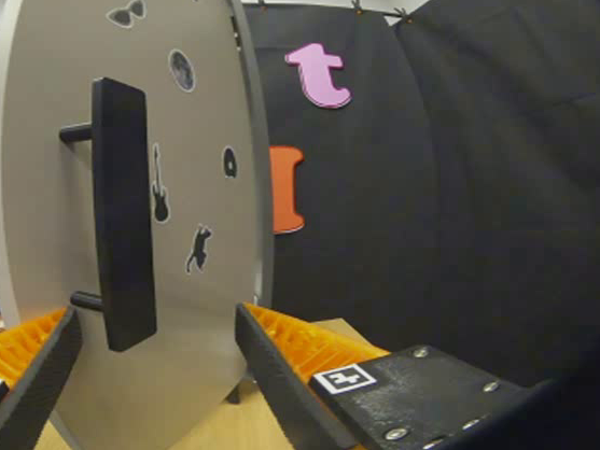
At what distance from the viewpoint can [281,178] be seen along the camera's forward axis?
1.065 m

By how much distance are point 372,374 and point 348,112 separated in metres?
1.114

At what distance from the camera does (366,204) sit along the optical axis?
3.693 ft

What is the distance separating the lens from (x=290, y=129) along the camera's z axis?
3.463 feet

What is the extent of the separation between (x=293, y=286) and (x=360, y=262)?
0.259 m

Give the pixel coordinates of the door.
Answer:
(61, 138)

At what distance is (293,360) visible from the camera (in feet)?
0.364

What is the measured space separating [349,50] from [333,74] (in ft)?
0.521

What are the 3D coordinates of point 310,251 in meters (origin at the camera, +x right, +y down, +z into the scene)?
(0.041, 0.100, 1.117)

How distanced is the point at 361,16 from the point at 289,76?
0.512m

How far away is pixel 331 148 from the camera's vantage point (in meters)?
1.084

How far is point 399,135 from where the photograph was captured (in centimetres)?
110.6

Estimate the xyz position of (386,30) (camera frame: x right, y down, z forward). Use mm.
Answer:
(483, -824, 1054)

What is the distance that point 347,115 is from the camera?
1.082 m

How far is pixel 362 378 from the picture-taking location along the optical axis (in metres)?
0.087
